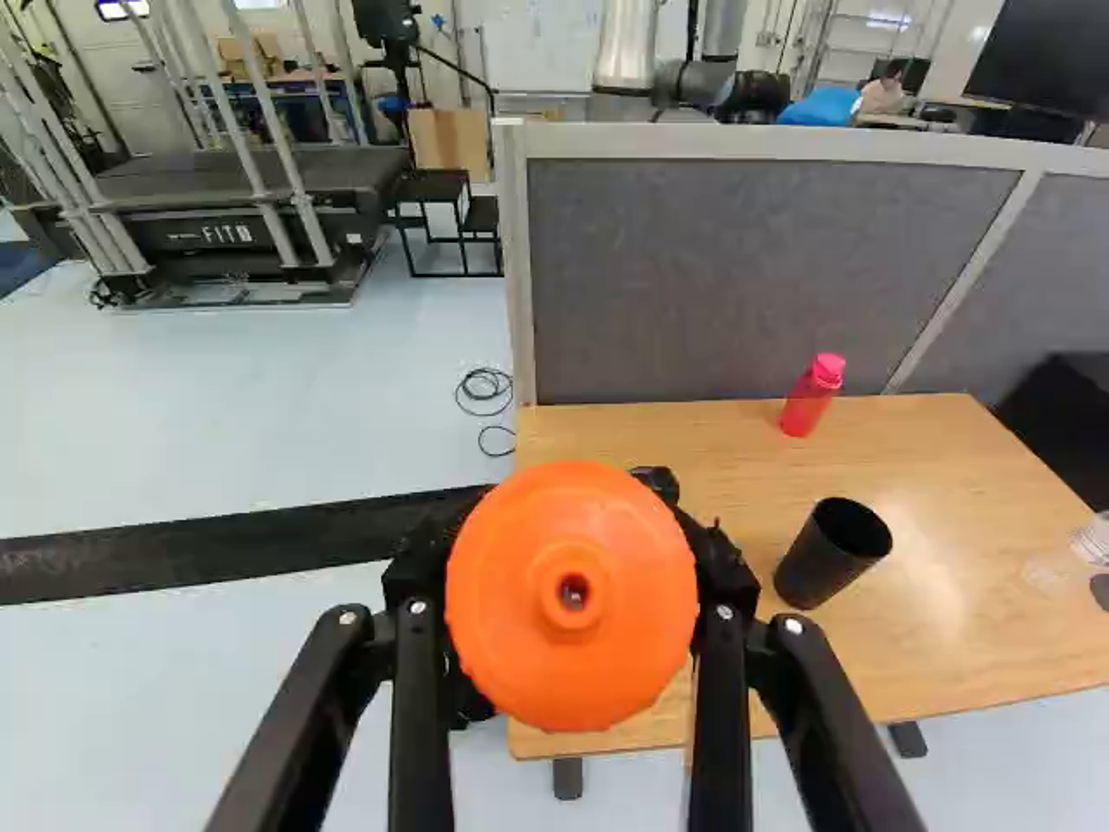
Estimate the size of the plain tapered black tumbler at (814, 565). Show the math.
Physical span ≈ 17.0 cm
Edges: (783, 598), (871, 509)
Span in the image = √((871 − 783)² + (598 − 509)²) = 125 px
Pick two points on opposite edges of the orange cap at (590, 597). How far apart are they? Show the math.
Physical span ≈ 6.7 cm
Edges: (446, 597), (695, 597)
Span in the image = 695 − 446 = 249 px
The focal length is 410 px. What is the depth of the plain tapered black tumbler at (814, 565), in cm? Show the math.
Distance = focal length × physical span ÷ span in the image = 410 × 17.0 ÷ 125 = 55.8 cm
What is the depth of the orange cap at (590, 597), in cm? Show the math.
Distance = focal length × physical span ÷ span in the image = 410 × 6.7 ÷ 249 = 11.0 cm
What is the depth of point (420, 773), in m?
0.082
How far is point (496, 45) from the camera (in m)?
4.091
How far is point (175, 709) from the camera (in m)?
1.034
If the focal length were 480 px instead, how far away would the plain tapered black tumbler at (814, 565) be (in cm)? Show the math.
Distance = focal length × physical span ÷ span in the image = 480 × 17.0 ÷ 125 = 65.3 cm
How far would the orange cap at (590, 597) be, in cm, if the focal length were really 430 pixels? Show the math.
Distance = focal length × physical span ÷ span in the image = 430 × 6.7 ÷ 249 = 11.6 cm
